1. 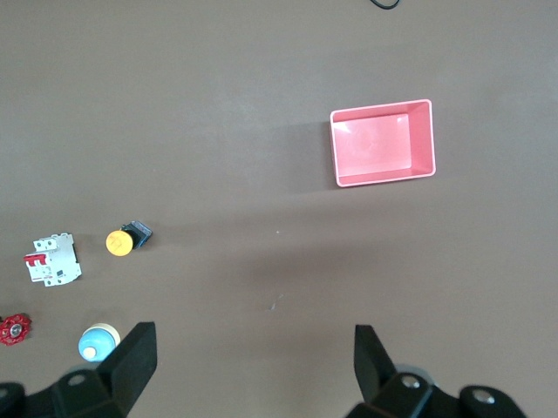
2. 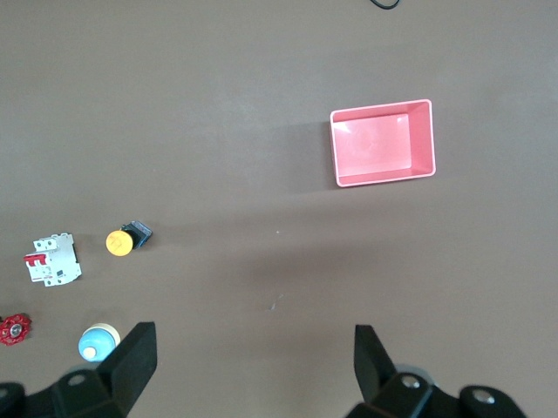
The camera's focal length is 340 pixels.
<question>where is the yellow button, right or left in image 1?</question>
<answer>left</answer>
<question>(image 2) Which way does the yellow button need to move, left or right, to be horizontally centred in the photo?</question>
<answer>right</answer>
